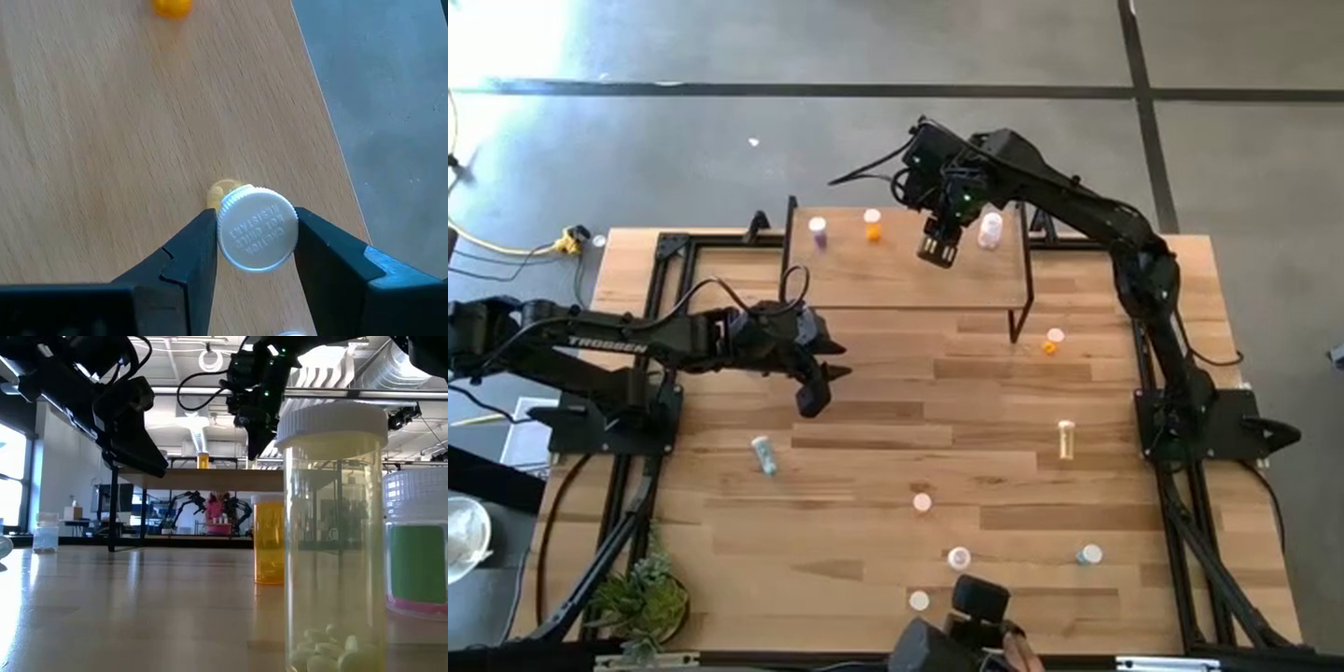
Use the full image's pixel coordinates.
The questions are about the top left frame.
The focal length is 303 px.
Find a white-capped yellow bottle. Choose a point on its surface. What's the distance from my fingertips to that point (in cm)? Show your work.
Where the fingertips would meet: at (259, 219), depth: about 10.9 cm
White-capped yellow bottle: at (256, 229), depth: about 9.4 cm
Forward = object depth - fingertip depth = 9.4 - 10.9 = -1.5 cm
Right of the fingertips: about -0.2 cm
Down from the fingertips: about 0.0 cm
Straight-line distance = sqrt(forward^2 + right^2 + down^2) = sqrt((-1.5)^2 + (-0.2)^2 + 0.0^2) = 1.5 cm
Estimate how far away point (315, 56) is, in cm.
122.2
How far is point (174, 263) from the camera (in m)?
0.07
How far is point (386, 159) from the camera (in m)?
1.30
